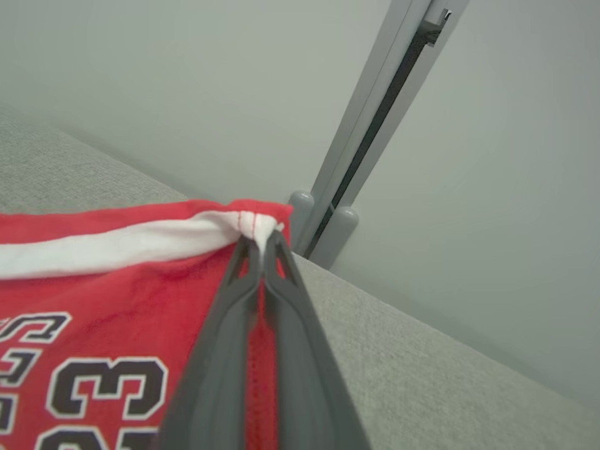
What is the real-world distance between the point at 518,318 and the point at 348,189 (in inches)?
11.93

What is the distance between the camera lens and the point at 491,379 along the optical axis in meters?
0.190

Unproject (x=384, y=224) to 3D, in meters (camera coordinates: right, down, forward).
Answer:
(0.121, -0.001, 0.462)

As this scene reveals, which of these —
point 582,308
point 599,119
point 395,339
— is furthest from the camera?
point 582,308

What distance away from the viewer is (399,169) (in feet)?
1.353

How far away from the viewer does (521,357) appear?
49.0cm

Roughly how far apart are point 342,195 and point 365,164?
6.1cm

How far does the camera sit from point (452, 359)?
190 millimetres

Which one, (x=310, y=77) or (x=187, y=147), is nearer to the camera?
(x=310, y=77)

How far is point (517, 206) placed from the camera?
38.6cm

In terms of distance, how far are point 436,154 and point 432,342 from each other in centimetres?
26.1

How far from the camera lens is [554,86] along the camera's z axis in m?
0.316

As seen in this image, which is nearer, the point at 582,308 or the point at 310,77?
the point at 310,77

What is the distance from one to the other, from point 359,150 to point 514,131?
167 mm

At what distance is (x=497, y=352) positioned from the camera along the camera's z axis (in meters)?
0.502

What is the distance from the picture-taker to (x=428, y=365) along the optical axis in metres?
0.177

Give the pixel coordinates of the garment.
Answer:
(22, 300)

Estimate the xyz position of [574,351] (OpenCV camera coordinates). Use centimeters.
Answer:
(38.4, 17.8, 45.4)
